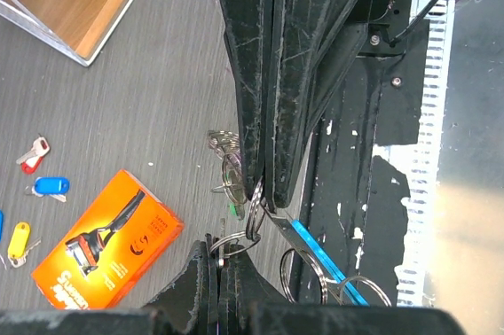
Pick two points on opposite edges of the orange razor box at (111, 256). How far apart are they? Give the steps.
Real span ≈ 10.3 cm
Endpoints: (74, 224), (138, 280)
Apparent span = sqrt((138 - 74)^2 + (280 - 224)^2) = 85 px
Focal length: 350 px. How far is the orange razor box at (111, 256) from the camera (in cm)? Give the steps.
Distance = focal length * real span / apparent span = 350 * 10.3 / 85 = 42.4 cm
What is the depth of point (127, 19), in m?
0.459
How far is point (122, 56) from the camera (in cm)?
45.5
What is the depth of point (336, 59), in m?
0.124
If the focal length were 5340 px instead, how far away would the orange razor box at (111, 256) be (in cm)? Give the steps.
Distance = focal length * real span / apparent span = 5340 * 10.3 / 85 = 647.1 cm
